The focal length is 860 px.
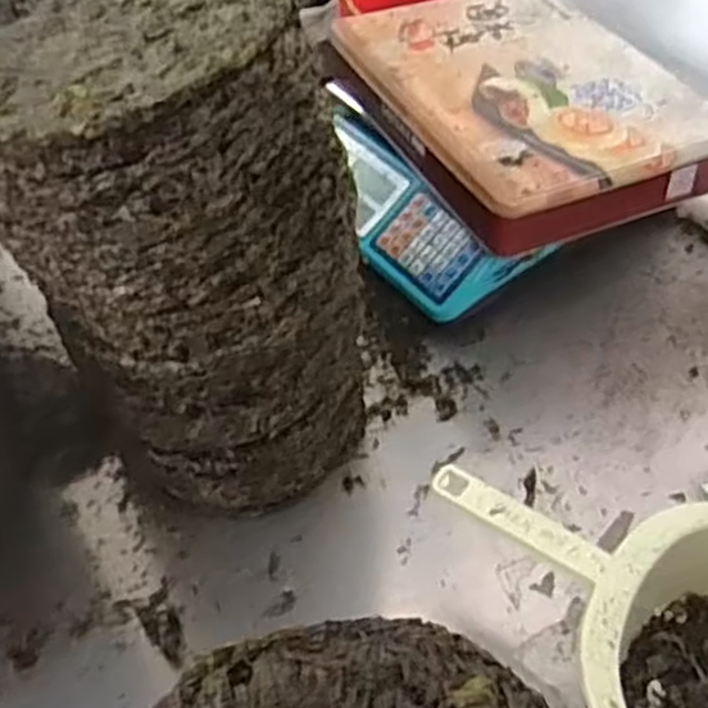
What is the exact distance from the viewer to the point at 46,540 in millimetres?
700

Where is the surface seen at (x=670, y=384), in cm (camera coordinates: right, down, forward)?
(30.0, 2.8, 78.5)

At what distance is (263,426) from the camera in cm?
58.2

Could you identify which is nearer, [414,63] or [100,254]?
[100,254]

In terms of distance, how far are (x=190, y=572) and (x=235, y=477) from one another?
0.273 ft

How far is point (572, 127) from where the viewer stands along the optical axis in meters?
0.80

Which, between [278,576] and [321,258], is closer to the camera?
[321,258]

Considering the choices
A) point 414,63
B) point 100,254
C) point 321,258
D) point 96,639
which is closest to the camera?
point 100,254

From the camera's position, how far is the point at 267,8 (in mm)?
450

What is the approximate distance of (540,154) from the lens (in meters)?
0.76

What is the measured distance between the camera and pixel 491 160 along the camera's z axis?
76.2cm

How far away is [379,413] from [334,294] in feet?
0.74

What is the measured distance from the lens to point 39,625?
644mm

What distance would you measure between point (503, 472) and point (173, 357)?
0.32 m

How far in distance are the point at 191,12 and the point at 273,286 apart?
155mm

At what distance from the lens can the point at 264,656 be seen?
32.4 cm

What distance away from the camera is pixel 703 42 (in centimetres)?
102.4

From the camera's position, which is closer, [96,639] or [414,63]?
[96,639]

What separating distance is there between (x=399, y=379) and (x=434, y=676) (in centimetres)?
48.0

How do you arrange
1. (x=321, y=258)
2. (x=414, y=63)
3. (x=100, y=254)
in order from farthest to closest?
1. (x=414, y=63)
2. (x=321, y=258)
3. (x=100, y=254)

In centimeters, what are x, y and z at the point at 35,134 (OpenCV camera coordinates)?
(-14.0, -9.8, 40.0)

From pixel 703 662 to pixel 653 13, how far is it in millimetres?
838

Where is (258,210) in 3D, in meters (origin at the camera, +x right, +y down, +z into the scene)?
(-0.050, -0.078, 0.476)
